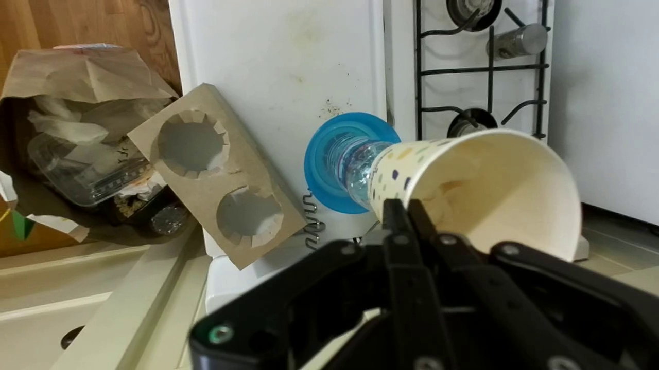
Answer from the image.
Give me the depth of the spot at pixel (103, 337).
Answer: Roughly 20.2 inches from the viewpoint.
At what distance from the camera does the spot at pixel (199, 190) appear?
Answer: It's 18.1 inches away.
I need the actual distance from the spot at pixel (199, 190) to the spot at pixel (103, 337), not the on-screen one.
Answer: Around 10.1 inches.
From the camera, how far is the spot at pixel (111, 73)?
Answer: About 25.8 inches.
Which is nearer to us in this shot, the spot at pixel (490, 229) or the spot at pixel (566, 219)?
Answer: The spot at pixel (566, 219).
